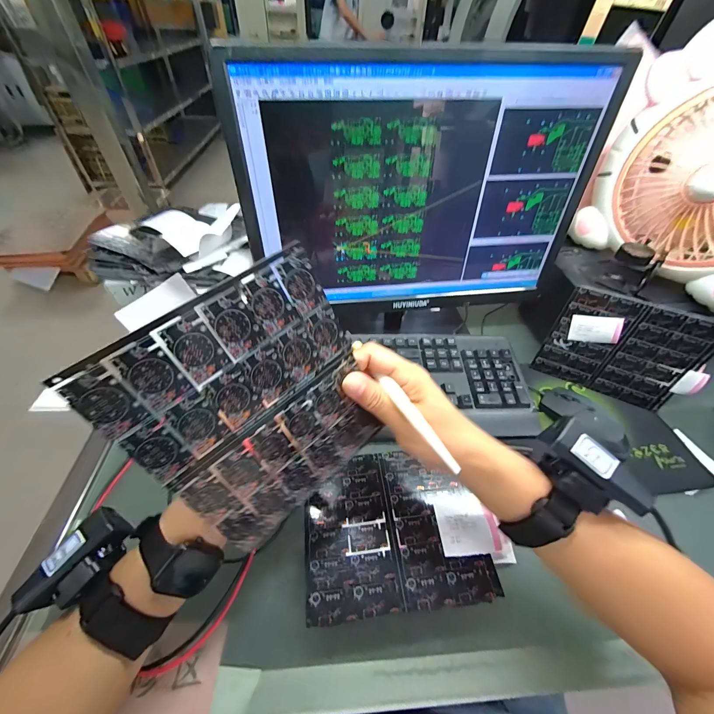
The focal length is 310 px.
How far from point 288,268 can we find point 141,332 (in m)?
0.086

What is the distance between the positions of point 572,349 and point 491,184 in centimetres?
26.4

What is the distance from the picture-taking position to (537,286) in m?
0.496

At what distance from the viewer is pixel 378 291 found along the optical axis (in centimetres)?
46.4

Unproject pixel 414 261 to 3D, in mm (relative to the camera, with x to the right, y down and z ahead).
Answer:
(82, -136, 441)

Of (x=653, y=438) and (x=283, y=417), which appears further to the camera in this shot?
(x=653, y=438)

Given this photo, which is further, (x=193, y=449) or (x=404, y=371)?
(x=404, y=371)

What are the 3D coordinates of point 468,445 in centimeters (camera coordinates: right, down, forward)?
(8.4, 6.6, 23.1)

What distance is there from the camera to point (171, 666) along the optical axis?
10.33 inches

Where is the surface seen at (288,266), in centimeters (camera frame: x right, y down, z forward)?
(-4.2, -5.5, 18.9)

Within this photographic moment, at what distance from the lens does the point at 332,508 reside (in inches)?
12.34

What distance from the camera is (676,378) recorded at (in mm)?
420

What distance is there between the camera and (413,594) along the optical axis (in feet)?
0.881

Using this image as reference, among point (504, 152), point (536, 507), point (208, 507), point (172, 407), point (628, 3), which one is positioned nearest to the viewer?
point (172, 407)

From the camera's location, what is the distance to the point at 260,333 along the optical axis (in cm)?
18.9

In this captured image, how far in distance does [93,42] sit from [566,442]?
265.2 cm

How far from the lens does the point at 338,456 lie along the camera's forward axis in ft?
0.818

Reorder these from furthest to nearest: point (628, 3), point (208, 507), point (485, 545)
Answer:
point (628, 3), point (485, 545), point (208, 507)

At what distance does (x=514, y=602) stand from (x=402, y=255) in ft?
1.390

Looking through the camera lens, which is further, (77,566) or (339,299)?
(339,299)

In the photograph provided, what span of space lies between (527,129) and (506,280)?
19.6 cm

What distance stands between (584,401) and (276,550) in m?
0.428

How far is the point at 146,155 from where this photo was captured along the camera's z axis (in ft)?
6.679
